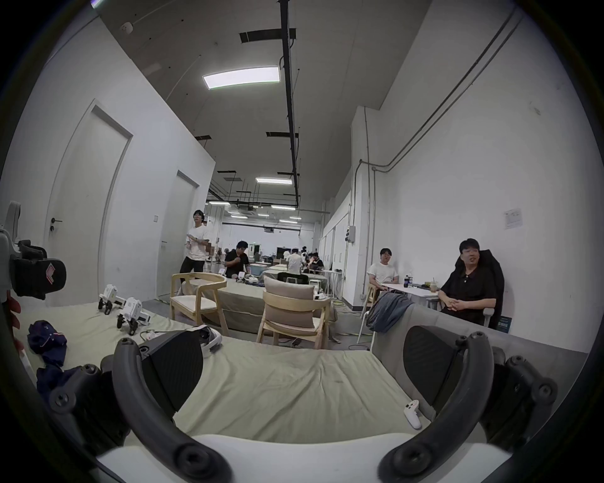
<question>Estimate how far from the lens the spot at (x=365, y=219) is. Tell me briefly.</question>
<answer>Roughly 3.68 m.</answer>
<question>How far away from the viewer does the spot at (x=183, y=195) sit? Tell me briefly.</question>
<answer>I'd say 2.94 m.</answer>
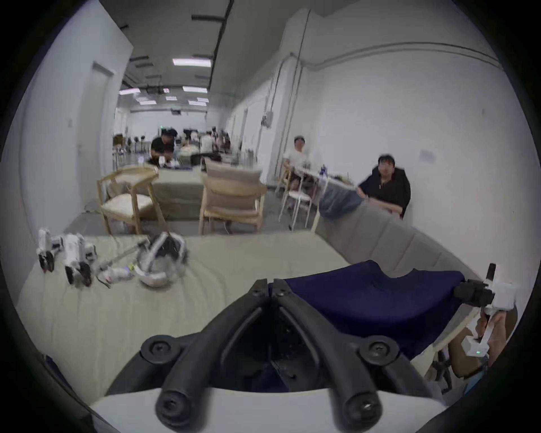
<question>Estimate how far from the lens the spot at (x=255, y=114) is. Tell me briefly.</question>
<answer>Roughly 4.40 m.</answer>
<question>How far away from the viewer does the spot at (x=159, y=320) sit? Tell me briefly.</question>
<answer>I'd say 0.37 m.</answer>
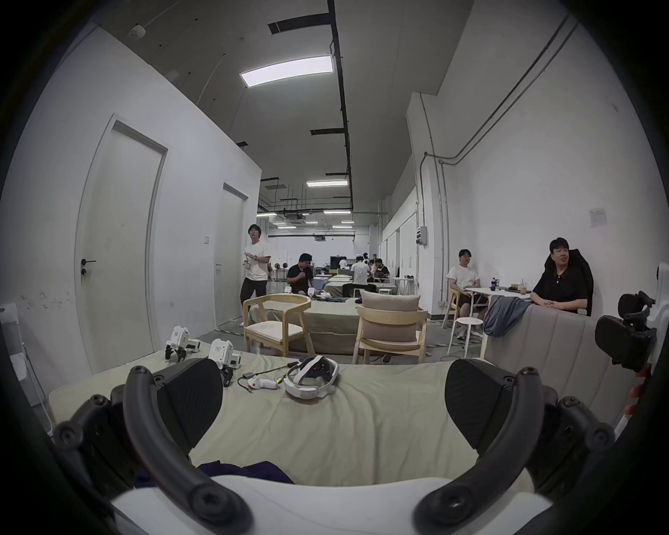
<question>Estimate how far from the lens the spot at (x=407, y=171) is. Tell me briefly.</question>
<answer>Roughly 6.42 m.</answer>
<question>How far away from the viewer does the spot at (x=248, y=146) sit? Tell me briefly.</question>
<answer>I'd say 5.85 m.</answer>
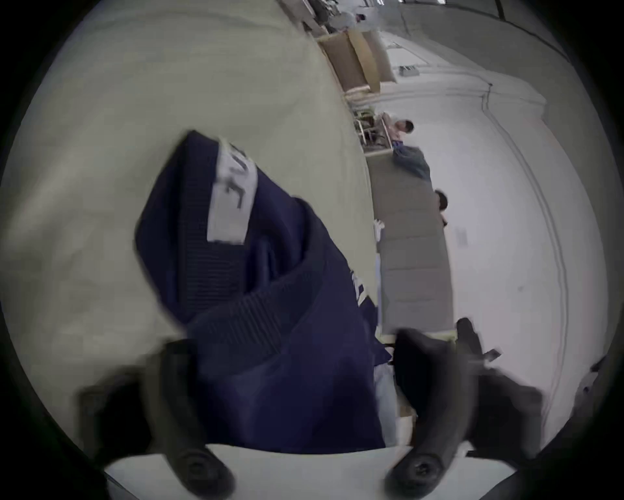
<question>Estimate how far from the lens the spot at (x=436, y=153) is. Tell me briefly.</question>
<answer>Roughly 2.18 m.</answer>
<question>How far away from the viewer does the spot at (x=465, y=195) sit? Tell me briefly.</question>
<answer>I'd say 1.84 m.</answer>
